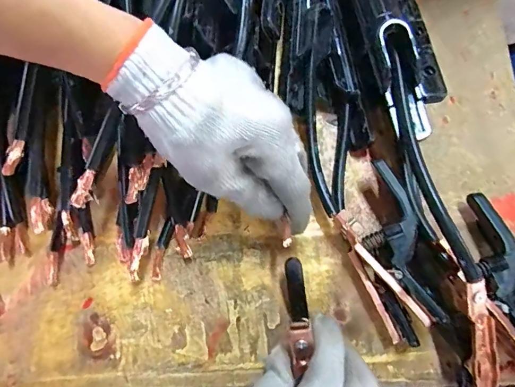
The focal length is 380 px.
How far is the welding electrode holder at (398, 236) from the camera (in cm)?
28.3
